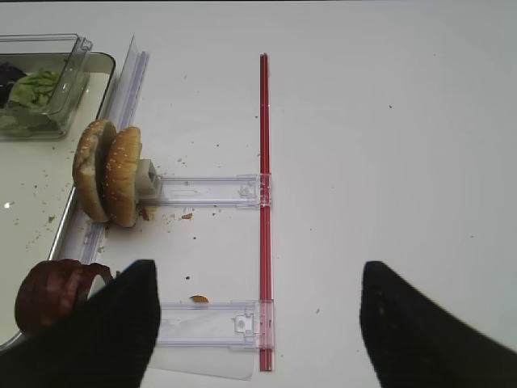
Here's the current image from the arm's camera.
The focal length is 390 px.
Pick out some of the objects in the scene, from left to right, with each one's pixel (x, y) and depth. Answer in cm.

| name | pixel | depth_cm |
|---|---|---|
| dark purple vegetable | [9, 74] | 50.3 |
| green lettuce | [35, 90] | 47.5 |
| metal tray | [36, 196] | 40.4 |
| clear plastic container | [44, 78] | 48.6 |
| clear plastic rail | [248, 324] | 32.8 |
| clear plastic rail | [252, 191] | 40.8 |
| red rod | [266, 286] | 34.7 |

